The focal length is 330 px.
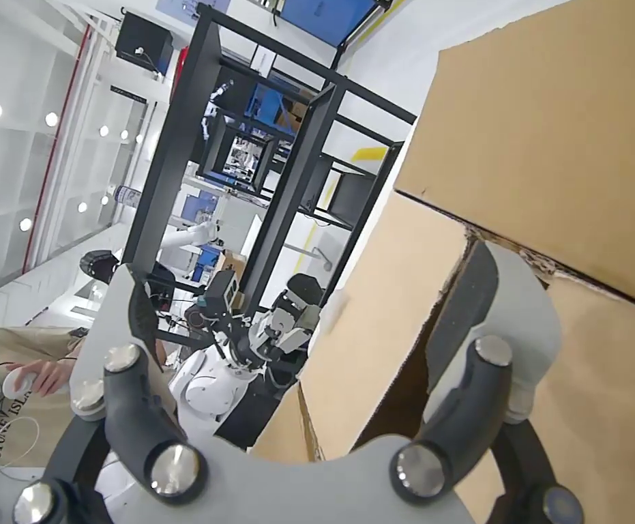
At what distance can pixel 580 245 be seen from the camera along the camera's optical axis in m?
0.128

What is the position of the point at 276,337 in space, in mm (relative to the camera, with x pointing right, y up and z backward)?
(-58, -108, -467)

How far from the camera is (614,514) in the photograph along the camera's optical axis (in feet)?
0.325

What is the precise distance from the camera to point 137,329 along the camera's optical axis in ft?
0.303

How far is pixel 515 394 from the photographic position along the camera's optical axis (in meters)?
0.079

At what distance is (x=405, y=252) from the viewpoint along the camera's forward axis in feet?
0.819

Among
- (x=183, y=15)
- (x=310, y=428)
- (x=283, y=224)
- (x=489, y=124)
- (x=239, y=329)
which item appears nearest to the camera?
(x=489, y=124)

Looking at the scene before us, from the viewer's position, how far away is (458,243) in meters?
0.199

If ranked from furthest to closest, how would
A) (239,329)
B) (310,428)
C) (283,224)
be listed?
(283,224) > (239,329) > (310,428)

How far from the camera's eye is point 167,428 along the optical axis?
0.070 meters

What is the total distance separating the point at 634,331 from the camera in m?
0.107

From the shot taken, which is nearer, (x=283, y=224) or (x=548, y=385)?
(x=548, y=385)

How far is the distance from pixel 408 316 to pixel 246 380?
1.249 feet

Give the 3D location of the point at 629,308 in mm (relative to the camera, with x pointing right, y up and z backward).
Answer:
(106, -17, -109)

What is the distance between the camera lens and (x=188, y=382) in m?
0.545

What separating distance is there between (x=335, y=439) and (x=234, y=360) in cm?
27.6

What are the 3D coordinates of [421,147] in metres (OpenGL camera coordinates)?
(0.083, 0.089, -0.258)

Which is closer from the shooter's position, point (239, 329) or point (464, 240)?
point (464, 240)

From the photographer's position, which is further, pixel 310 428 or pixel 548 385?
pixel 310 428

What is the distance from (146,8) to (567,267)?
3.714 metres

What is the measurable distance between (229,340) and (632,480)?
1.552ft

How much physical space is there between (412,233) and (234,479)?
0.213 meters

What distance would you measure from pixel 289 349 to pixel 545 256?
35.4 cm
